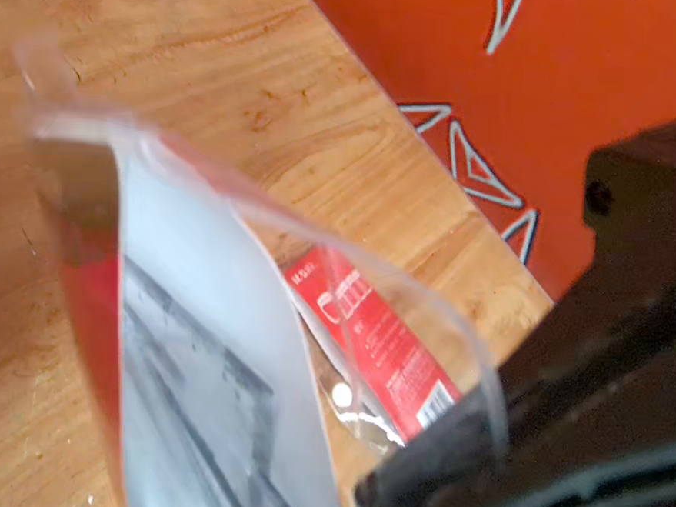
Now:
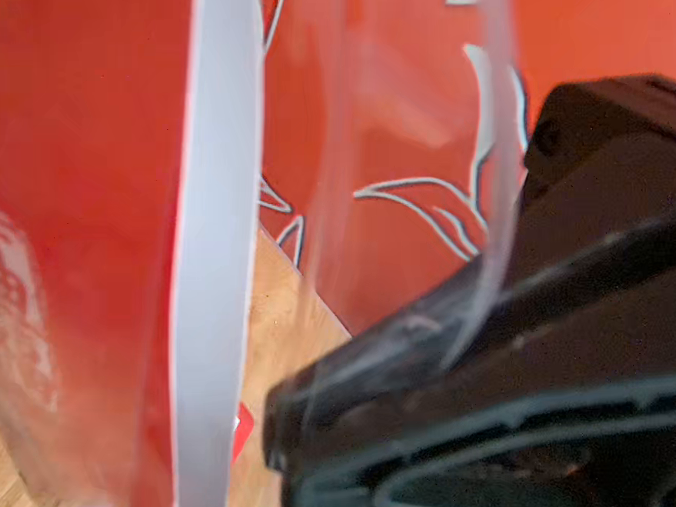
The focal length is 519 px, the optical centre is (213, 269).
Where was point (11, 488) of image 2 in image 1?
hidden
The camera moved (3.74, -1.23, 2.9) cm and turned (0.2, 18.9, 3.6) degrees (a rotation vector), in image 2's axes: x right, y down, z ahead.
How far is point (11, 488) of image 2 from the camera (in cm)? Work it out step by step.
Match in image 1: hidden, so can't triangulate
Estimated depth ≈ 26.4 cm
